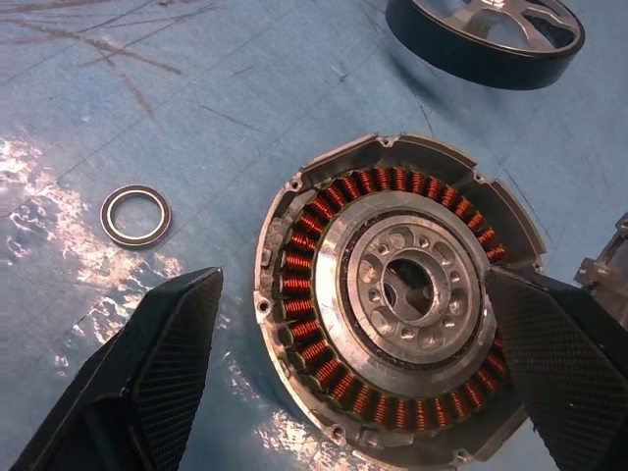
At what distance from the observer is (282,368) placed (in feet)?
0.338

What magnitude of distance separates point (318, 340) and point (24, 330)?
0.268 ft

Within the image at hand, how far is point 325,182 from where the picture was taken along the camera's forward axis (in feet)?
0.412

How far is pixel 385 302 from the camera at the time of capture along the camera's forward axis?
0.382ft

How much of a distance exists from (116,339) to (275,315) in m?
0.048

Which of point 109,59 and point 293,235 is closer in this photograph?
point 293,235

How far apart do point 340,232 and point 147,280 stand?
0.061 meters

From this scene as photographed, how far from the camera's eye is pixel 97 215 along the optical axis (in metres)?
0.121

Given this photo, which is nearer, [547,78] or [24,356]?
[24,356]

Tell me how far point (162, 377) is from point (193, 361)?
1.5 cm

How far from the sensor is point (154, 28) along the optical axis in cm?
15.1

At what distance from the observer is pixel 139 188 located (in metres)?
0.124

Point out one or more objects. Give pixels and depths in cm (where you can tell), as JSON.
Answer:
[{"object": "small dark-rimmed ring", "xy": [135, 216]}, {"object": "motor housing", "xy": [393, 294], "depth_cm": 12.3}, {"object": "spoked rotor", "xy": [486, 35]}]

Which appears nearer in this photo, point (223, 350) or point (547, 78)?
point (223, 350)

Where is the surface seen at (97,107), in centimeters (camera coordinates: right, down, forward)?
(-7.4, -4.5, 13.3)

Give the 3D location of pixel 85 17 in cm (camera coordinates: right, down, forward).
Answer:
(-8.4, -8.2, 14.3)

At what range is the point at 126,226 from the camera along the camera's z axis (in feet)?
0.397

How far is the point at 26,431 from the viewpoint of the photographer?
99mm
